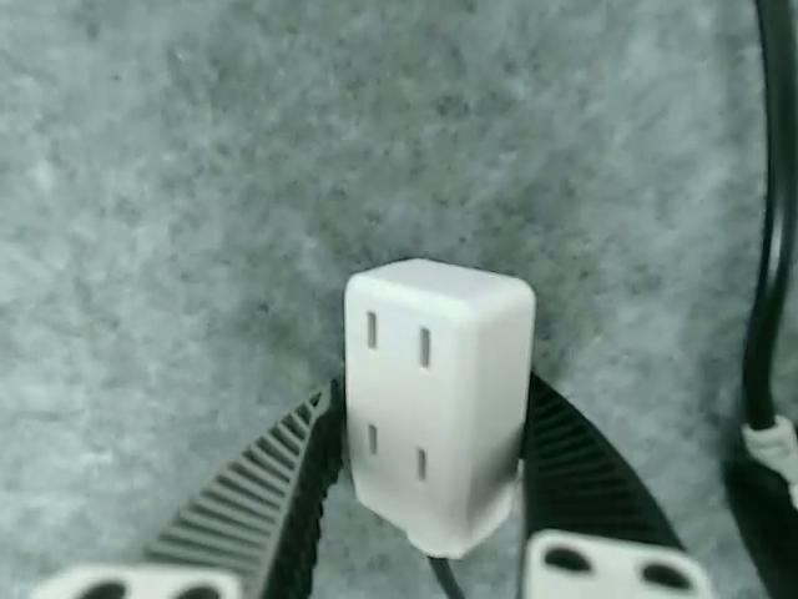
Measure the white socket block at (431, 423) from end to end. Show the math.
Real span: about 5.1 cm
Edges: (422, 550), (443, 264)
Span in the image = sqrt((443 - 422)^2 + (550 - 264)^2) = 287 px
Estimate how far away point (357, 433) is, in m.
0.106
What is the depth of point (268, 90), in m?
0.103
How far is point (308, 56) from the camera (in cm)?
10.3
